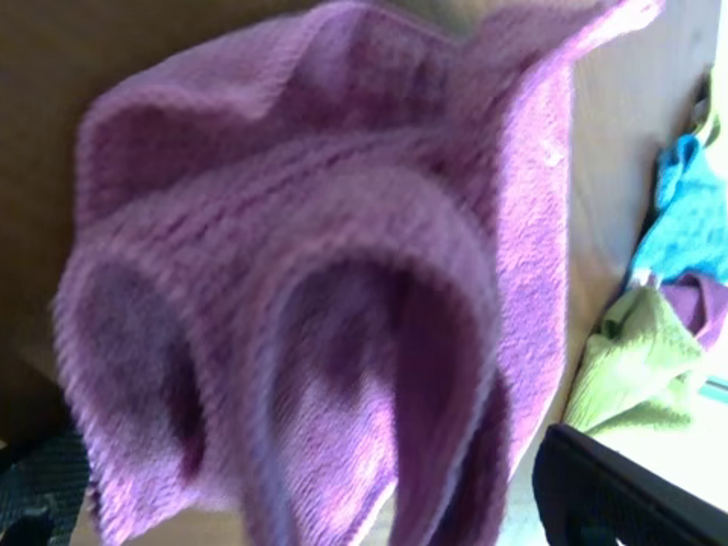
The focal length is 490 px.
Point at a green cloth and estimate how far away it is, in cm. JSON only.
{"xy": [640, 378], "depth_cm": 42.1}
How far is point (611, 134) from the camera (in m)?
0.321
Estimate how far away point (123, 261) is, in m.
0.072
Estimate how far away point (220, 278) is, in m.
0.071
